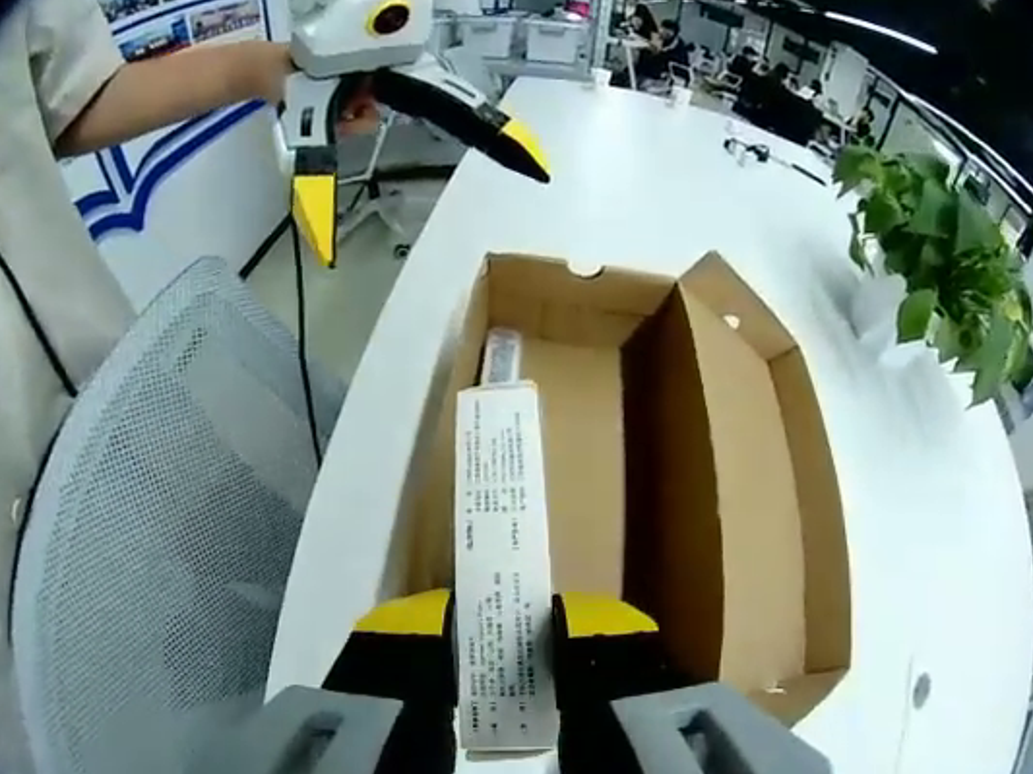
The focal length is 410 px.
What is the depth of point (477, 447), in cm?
12.9
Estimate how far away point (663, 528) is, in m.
0.24
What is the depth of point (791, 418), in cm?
30.5
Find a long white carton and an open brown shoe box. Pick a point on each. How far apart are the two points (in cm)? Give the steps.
Long white carton: pixel (502, 557), depth ~ 11.0 cm
Open brown shoe box: pixel (760, 480), depth ~ 24.0 cm
Offset in the image plane ~ 17.6 cm
Depth offset = 24.0 - 11.0 = 13.0 cm
Straight-line distance = sqrt(offset in the image plane**2 + depth offset**2) = sqrt(17.6**2 + 13.0**2) = 21.9 cm
